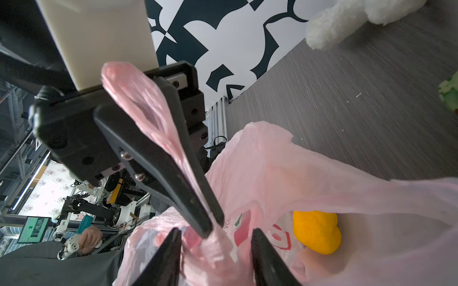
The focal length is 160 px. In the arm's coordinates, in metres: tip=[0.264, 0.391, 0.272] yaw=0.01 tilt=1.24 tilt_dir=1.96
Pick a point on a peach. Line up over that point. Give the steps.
Peach: at (315, 231)
Going straight down, the gripper lands at: (341, 254)
Offset right in the picture ≈ -0.009 m
Offset up in the picture ≈ 0.022 m
Picture right, in the arm's axes = (cos(yaw), sin(yaw)) = (cos(0.01), sin(0.01)) = (1.000, 0.010)
Picture up, in the arm's axes = (-sin(yaw), cos(yaw)) = (-0.010, 1.000)
Move = offset right × picture right + offset up × picture up = -0.009 × (1.000, 0.010) + 0.022 × (-0.010, 1.000) = (-0.009, 0.022) m
Target = tip + move = (0.264, 0.391) + (-0.009, 0.022) = (0.255, 0.413) m
Length of the move = √((-0.009)² + 0.022²) = 0.024 m
Lined up to begin with (within 0.02 m)? 0.024 ≥ 0.02, so no
